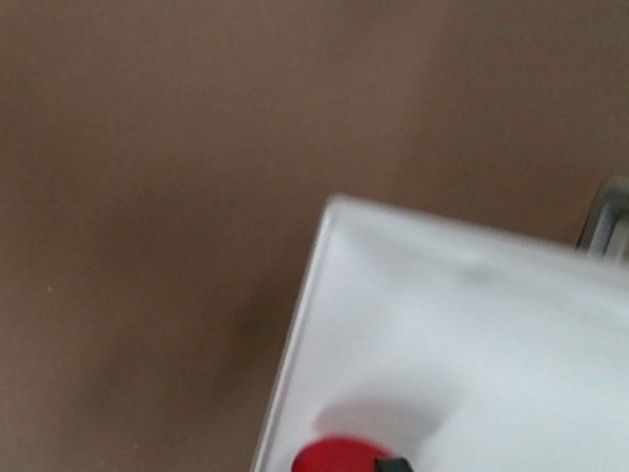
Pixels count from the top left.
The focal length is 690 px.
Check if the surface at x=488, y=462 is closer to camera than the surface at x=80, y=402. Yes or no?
yes
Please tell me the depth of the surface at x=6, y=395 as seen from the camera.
39 centimetres
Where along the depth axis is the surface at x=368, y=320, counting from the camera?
22 centimetres
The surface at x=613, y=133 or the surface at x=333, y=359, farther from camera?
the surface at x=613, y=133
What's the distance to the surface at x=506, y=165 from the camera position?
37 centimetres
